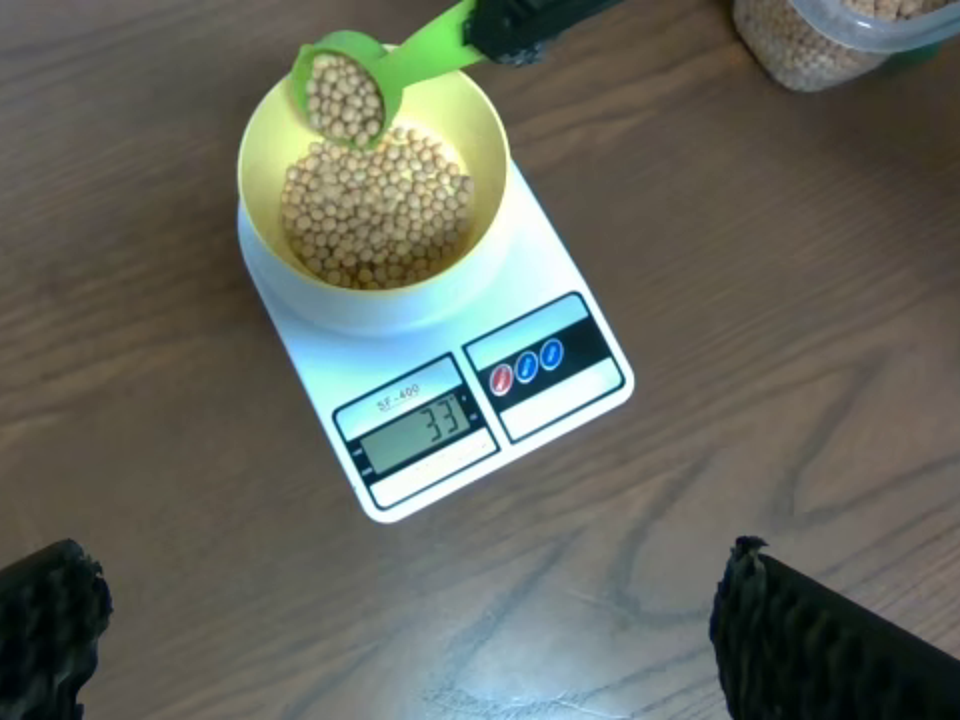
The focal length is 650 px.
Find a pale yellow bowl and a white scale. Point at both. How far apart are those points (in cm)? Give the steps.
Pale yellow bowl: at (447, 109), depth ≈ 31.2 cm
White scale: at (453, 397), depth ≈ 32.4 cm
Offset in the image plane ≈ 13.9 cm
Depth offset = 32.4 - 31.2 = 1.2 cm
Total distance = √(offset in the image plane² + depth offset²) = √(13.9² + 1.2²) = 14.0 cm
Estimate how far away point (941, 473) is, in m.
0.333
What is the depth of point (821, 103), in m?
0.382
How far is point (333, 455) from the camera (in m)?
0.337
